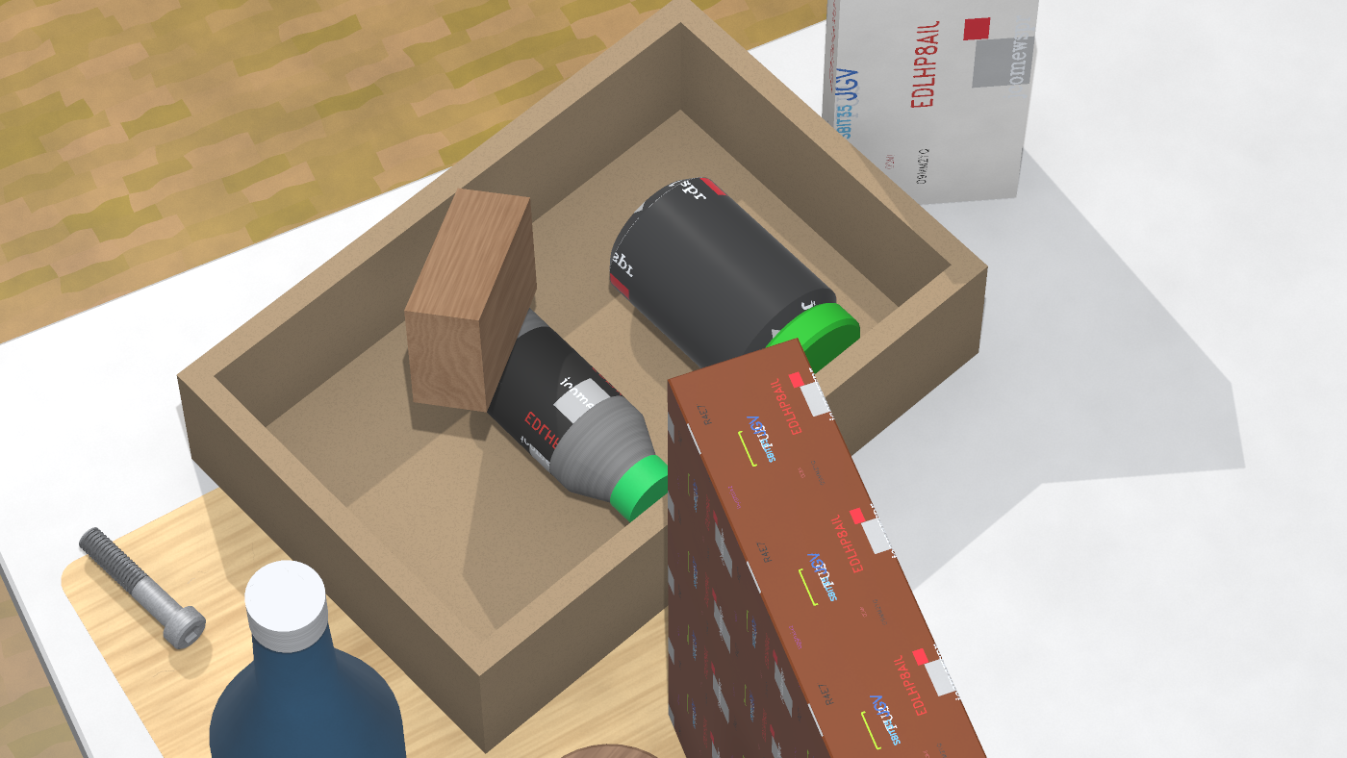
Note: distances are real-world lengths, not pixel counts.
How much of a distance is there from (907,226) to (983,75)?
0.249 feet

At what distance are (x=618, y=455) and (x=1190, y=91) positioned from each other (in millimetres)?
351

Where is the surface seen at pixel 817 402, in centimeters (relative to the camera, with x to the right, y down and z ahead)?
(5.5, 0.9, 180.6)

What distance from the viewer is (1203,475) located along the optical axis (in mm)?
2124

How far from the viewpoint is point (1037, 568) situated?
6.890 ft

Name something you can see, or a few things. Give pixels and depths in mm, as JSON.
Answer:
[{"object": "bolt", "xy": [144, 590], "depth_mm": 2077}, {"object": "jar", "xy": [723, 280], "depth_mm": 2097}]

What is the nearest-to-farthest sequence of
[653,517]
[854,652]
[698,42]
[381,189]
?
[854,652]
[653,517]
[698,42]
[381,189]

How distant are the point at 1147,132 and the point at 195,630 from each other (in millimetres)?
508

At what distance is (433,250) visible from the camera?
206.0 cm

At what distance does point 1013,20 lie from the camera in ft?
6.798

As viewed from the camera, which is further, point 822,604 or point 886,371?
point 886,371

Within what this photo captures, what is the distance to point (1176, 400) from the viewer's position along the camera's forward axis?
2.144 meters

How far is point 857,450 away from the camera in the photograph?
213.0 centimetres

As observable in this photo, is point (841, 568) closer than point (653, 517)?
Yes

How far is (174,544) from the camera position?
2106 mm

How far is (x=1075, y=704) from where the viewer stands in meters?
2.066

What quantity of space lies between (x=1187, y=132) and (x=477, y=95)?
95.8 centimetres

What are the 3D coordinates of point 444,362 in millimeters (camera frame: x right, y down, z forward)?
(-99, -7, 2046)
